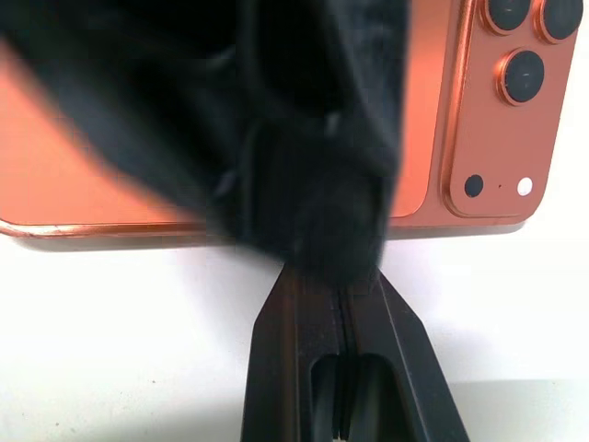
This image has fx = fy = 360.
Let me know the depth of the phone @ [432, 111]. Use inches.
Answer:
4.3
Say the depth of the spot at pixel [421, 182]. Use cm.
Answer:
11.3
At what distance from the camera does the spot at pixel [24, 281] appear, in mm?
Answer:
94
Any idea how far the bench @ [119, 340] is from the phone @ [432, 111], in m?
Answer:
0.112
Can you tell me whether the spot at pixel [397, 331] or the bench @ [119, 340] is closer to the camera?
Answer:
spot at pixel [397, 331]
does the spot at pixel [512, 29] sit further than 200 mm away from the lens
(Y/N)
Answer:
N
